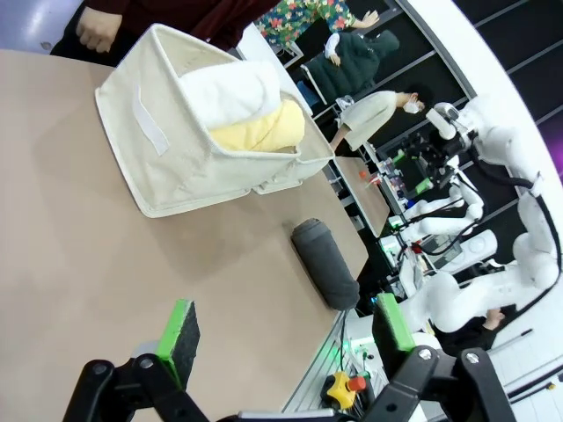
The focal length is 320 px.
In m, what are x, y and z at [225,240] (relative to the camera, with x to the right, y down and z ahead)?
(-0.086, 0.038, 0.487)

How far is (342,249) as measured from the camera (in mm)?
922

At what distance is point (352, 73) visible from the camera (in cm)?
235.2

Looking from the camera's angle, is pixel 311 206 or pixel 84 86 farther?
pixel 311 206

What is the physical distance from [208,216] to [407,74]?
4079 mm

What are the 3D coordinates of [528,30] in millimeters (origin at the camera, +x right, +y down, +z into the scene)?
(3134, -2355, 2635)

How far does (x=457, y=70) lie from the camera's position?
10.707 feet

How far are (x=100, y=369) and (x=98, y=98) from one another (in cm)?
41.1

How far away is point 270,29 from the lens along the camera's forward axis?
6.165 feet

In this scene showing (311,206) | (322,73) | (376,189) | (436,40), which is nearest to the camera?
(311,206)

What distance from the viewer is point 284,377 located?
1.427 feet

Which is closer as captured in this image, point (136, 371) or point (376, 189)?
point (136, 371)

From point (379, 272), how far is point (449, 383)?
1.878 meters

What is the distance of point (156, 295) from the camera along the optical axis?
0.330 m

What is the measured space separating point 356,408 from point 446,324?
1.153 ft

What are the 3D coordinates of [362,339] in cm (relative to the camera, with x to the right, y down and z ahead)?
(25.9, 39.2, 93.9)

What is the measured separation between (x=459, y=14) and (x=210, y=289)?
443.9 centimetres

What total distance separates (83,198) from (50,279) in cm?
10.5

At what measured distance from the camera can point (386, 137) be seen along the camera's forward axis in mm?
3853

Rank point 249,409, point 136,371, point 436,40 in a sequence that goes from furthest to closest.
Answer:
point 436,40 > point 249,409 > point 136,371

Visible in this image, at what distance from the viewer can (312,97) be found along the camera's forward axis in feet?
8.232

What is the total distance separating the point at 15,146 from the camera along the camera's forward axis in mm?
246

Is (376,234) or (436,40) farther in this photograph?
(436,40)
